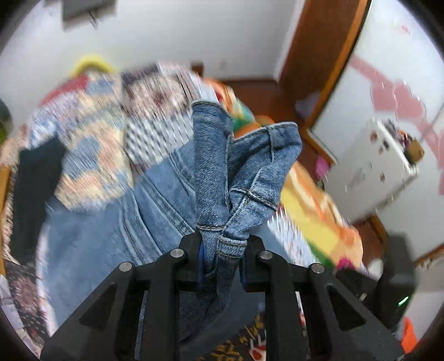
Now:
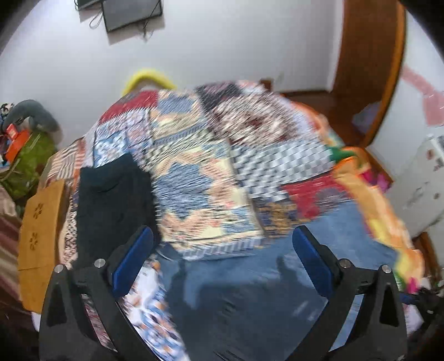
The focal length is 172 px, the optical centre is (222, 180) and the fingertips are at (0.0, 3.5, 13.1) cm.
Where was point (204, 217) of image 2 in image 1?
[89, 178]
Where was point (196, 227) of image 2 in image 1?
[82, 185]
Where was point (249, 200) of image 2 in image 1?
[127, 163]
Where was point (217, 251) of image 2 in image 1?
[90, 203]
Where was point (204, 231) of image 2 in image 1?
[85, 188]
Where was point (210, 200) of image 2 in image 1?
[98, 164]
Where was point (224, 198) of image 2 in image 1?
[108, 162]
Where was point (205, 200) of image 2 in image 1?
[94, 165]
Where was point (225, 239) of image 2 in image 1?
[98, 194]
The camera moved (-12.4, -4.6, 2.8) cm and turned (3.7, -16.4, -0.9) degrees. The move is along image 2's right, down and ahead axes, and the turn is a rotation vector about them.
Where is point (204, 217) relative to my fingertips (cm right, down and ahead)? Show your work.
In image 1: (89, 178)
Lens distortion: too large to triangulate
Depth by eye ≈ 25.9 cm
Right of the camera ≈ -2.8 cm
Down from the camera ≈ 5.8 cm
Offset = (right, down, depth) - fingertips = (-2.8, 5.8, 25.9) - (0.0, 3.5, 13.1) = (-2.8, 2.3, 12.8) cm
Is that point where the fingertips would close? no
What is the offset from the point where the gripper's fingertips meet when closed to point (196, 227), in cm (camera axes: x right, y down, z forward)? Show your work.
In image 1: (82, 185)
Lens distortion: too large to triangulate
Depth by eye ≈ 24.5 cm
Right of the camera ≈ -3.9 cm
Down from the camera ≈ 6.9 cm
Offset = (right, down, depth) - fingertips = (-3.9, 6.9, 24.5) - (0.0, 3.5, 13.1) = (-3.9, 3.4, 11.4) cm
Is that point where the fingertips would close? no
